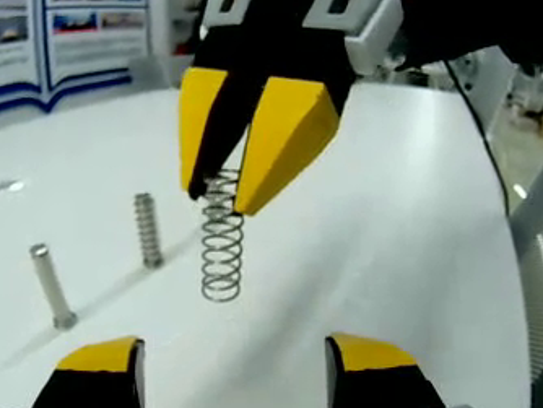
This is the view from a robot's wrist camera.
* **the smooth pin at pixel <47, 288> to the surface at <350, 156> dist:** 43.2 centimetres.
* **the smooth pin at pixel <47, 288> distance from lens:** 16.7 centimetres.
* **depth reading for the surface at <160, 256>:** 25.3 centimetres.
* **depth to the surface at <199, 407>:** 14.6 centimetres.
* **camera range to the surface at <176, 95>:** 115.9 centimetres.
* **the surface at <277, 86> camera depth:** 10.5 centimetres.
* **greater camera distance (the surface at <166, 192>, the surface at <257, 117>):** The surface at <166, 192>.
